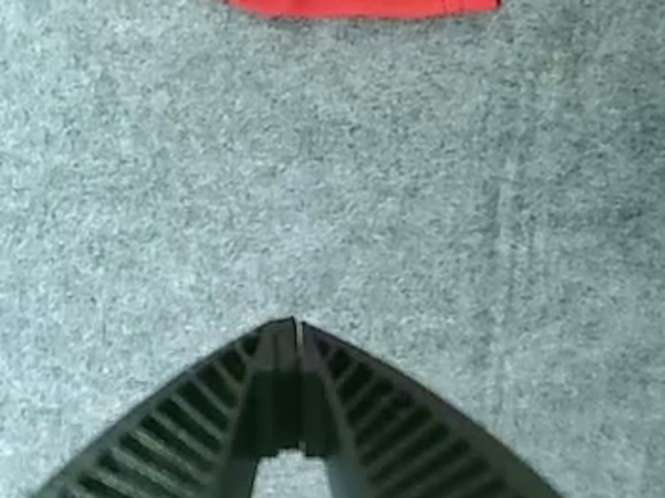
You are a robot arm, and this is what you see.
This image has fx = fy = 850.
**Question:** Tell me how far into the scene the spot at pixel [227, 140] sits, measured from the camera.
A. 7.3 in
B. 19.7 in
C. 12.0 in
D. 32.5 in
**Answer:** C. 12.0 in

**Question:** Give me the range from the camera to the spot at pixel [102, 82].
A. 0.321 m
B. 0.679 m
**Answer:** A. 0.321 m

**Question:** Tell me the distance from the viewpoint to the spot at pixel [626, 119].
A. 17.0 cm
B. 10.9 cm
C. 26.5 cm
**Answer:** C. 26.5 cm

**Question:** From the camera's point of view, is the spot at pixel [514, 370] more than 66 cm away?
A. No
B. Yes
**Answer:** A. No

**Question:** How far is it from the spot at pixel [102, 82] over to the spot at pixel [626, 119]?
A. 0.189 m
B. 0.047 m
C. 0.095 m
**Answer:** A. 0.189 m

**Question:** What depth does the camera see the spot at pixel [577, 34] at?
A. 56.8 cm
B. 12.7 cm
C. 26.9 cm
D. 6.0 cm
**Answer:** C. 26.9 cm

